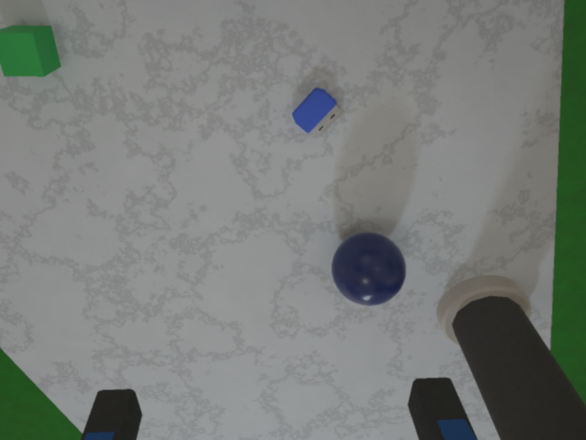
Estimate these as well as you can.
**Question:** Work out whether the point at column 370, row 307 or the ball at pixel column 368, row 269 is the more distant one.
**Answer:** When the point at column 370, row 307 and the ball at pixel column 368, row 269 are compared by camera distance, the farther is the point at column 370, row 307.

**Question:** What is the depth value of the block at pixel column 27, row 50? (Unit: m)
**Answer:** Looking through the camera, the block at pixel column 27, row 50 is about 0.292 m away.

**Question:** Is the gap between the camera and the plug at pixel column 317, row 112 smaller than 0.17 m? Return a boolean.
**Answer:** False

